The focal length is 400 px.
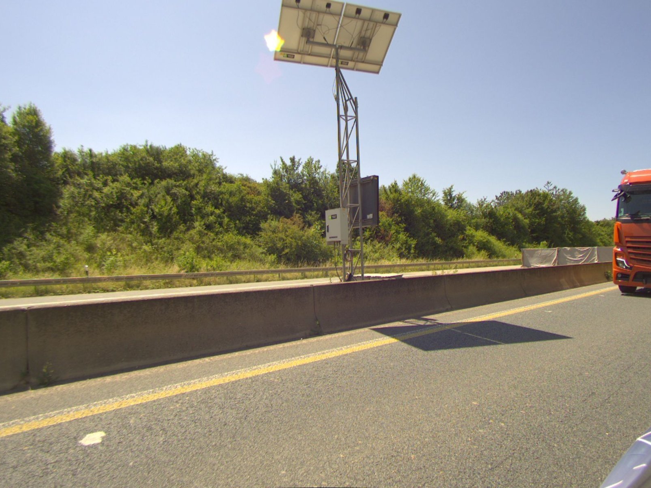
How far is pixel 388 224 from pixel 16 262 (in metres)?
33.3

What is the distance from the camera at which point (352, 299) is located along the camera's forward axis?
7.56 meters

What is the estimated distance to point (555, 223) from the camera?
242 feet

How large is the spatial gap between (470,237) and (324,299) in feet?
162

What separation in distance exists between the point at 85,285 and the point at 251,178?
23064mm

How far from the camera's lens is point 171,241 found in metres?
29.1

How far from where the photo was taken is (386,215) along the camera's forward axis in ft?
151

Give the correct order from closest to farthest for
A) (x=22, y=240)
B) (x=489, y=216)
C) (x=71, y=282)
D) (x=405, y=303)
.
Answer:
(x=405, y=303) → (x=71, y=282) → (x=22, y=240) → (x=489, y=216)

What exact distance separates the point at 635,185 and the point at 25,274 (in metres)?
27.5

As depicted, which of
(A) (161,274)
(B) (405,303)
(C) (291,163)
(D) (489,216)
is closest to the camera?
(B) (405,303)

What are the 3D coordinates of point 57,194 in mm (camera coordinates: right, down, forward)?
(-18882, -3361, 28499)

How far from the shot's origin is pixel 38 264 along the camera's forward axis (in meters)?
22.7

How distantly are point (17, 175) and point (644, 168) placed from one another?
106ft

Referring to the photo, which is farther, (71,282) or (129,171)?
(129,171)

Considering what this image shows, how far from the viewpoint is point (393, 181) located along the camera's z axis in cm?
4901

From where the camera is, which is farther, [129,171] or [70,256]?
[129,171]

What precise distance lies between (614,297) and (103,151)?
35.3m

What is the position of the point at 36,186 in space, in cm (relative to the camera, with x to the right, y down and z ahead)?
(-1925, -367, 2690)

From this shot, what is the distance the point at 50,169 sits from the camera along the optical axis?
1159 inches

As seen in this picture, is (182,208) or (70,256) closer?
(70,256)

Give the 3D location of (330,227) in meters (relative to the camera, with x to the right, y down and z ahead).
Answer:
(0.11, -0.35, 9.01)

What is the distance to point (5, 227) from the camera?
25.0 m

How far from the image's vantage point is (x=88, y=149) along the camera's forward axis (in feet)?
105
